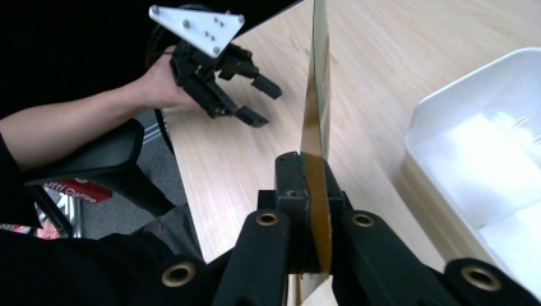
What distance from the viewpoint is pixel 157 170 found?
126.8 centimetres

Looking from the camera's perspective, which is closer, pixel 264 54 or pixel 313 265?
pixel 313 265

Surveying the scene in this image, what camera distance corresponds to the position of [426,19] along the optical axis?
0.41m

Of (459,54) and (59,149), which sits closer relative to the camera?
(459,54)

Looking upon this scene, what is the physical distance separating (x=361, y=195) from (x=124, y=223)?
113.7cm

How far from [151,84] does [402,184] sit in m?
0.33

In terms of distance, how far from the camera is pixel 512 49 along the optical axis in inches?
13.93

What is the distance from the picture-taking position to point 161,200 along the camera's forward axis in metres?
0.61

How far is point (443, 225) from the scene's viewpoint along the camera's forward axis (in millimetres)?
294

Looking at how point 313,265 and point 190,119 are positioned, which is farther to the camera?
point 190,119

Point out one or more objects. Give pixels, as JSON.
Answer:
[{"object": "pouch", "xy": [318, 121]}]

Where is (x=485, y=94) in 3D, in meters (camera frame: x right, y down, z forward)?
(0.231, -0.062, 0.295)

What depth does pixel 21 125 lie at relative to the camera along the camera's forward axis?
378mm

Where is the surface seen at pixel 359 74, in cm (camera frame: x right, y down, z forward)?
(12.9, -11.4, 40.2)

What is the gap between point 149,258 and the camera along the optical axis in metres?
0.43

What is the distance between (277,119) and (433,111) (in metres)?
0.20

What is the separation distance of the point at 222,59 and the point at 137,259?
1.095ft

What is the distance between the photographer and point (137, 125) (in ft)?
1.43
